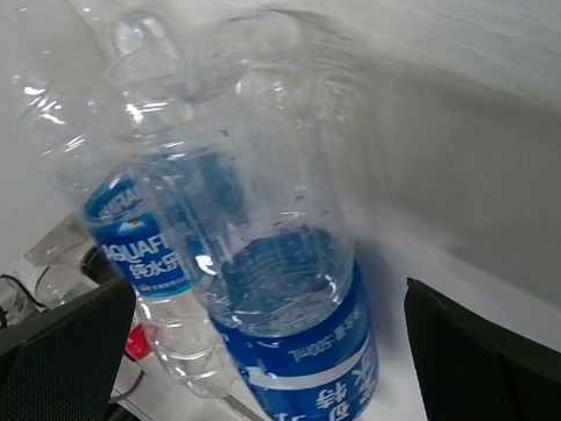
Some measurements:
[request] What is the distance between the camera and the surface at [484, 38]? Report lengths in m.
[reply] 0.113 m.
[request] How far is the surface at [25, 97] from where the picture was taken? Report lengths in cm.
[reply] 16.5 cm.
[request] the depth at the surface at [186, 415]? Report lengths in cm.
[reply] 63.9 cm.
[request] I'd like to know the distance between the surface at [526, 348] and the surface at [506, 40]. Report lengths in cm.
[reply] 7.2 cm.
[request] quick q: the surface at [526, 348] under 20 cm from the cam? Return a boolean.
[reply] True
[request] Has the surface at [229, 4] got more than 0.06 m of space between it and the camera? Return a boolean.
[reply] True
